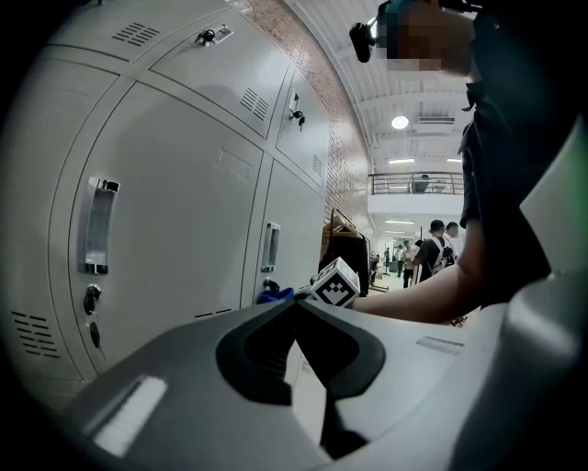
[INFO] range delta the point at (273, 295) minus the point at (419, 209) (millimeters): -3136
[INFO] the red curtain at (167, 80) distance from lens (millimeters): Not visible.
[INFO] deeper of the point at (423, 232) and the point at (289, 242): point at (423, 232)
